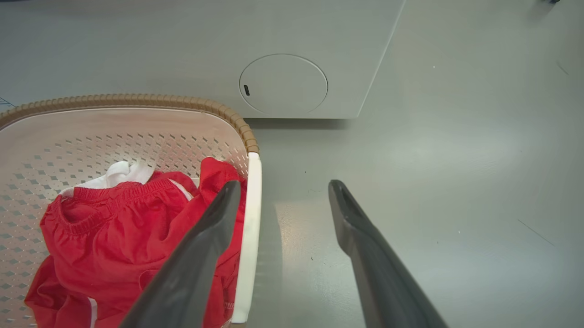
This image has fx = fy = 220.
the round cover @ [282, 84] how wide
Approx. 10.3 cm

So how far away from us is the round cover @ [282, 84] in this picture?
Approx. 26.3 cm

